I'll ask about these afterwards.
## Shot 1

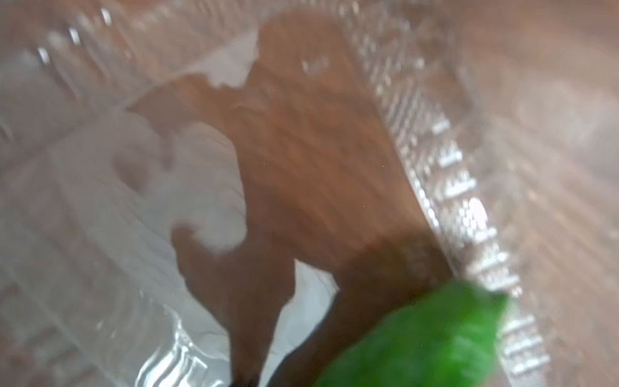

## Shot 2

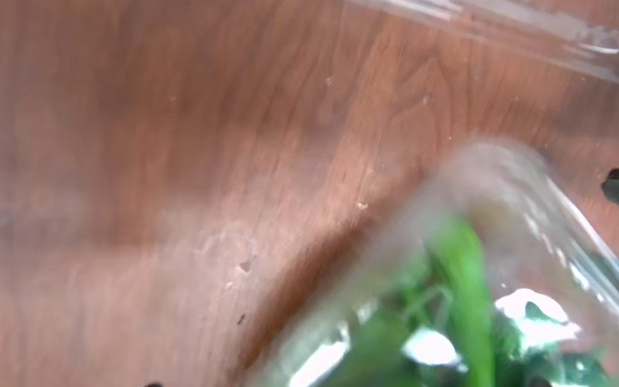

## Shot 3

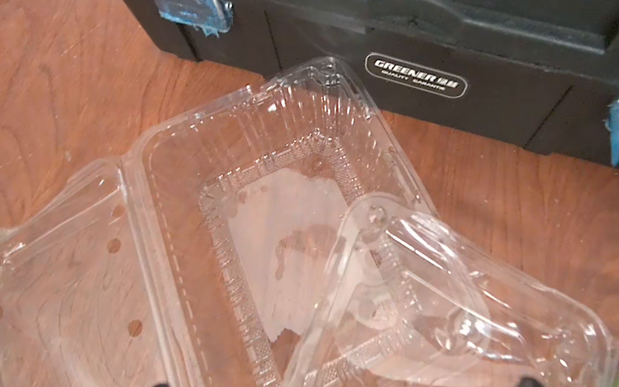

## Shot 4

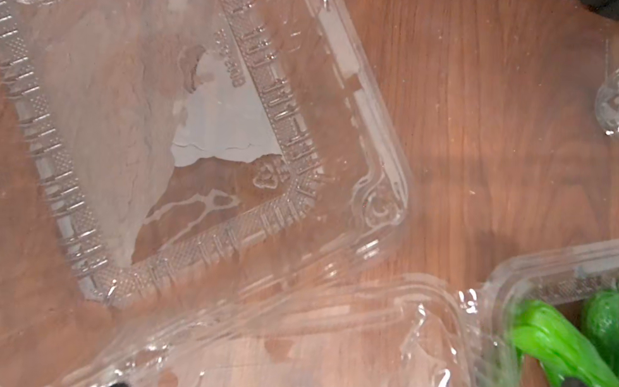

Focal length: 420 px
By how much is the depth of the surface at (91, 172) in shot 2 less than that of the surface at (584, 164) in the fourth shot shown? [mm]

84 mm

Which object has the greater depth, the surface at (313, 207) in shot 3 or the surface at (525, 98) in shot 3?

The surface at (313, 207) in shot 3

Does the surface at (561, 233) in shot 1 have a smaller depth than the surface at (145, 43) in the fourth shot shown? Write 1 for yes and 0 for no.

1

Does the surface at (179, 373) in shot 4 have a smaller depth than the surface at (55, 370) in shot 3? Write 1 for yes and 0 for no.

1

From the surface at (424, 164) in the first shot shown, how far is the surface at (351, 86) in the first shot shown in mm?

~19 mm

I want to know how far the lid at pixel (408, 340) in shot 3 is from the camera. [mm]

~240 mm

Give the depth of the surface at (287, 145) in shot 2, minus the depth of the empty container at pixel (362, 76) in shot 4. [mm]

-56 mm

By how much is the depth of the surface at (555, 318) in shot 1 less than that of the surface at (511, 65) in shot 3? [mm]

93 mm

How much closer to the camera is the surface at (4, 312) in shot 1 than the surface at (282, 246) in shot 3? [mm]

169 mm

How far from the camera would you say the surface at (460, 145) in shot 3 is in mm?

~272 mm

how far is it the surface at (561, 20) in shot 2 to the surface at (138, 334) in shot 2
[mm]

~179 mm

